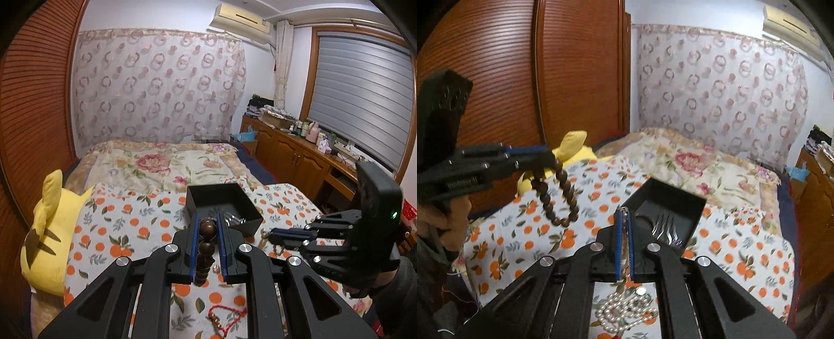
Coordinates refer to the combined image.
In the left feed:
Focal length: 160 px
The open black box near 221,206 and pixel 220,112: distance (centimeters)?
198.4
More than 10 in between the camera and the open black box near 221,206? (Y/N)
Y
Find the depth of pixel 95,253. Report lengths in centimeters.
21.9
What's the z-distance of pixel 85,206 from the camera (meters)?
0.304
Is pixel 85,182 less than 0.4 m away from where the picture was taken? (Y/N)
N
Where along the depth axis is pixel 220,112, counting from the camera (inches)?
83.4
